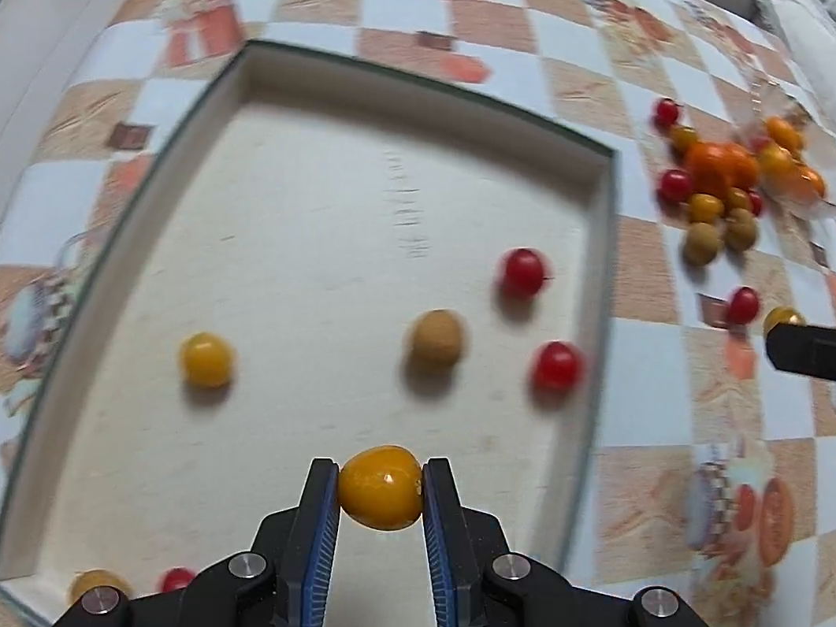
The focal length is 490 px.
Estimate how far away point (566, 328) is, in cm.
22.2
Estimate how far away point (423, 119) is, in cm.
24.4
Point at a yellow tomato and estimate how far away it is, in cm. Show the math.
Pixel: (381, 498)
Opposite edges: (380, 446), (380, 531)
Size in the image = 531 - 446 = 85 px
Actual size ≈ 2.1 cm
Depth = focal length × actual size / size in the image = 490 × 2.1 / 85 = 12.1 cm
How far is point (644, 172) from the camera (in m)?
0.266
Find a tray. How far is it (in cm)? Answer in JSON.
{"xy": [602, 299], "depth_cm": 19.8}
